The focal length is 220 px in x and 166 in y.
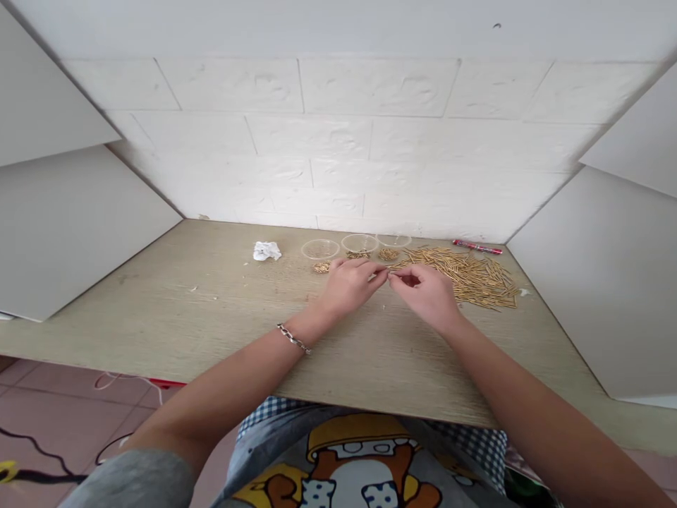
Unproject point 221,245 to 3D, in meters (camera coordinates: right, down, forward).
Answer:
(-0.259, -0.025, 0.503)

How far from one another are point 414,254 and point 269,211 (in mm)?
354

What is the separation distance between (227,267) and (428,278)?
1.212 ft

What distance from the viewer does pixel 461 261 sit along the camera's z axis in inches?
17.62

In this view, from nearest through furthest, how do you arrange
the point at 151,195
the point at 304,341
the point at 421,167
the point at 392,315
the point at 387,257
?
the point at 304,341 < the point at 392,315 < the point at 421,167 < the point at 387,257 < the point at 151,195

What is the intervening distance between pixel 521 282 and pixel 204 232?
27.15 inches

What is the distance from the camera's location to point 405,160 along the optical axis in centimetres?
37.6

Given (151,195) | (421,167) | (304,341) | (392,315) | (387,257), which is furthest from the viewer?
(151,195)

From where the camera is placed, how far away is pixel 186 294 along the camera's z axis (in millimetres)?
391

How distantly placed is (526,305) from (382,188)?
1.198 ft

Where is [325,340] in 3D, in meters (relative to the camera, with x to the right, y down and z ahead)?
(-0.018, 0.160, 0.313)

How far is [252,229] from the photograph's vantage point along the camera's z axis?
0.554m

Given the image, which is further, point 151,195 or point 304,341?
point 151,195

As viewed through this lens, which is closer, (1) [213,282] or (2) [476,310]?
(2) [476,310]

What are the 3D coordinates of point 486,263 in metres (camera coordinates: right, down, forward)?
(0.300, 0.026, 0.444)

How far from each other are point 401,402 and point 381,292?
194 millimetres

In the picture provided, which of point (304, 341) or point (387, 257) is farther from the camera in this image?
point (387, 257)

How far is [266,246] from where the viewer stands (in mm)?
455

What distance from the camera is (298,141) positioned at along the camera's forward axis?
378 millimetres

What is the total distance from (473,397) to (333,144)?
0.501 m

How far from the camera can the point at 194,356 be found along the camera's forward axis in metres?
0.303

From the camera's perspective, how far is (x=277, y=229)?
0.556m

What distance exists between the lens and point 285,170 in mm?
430
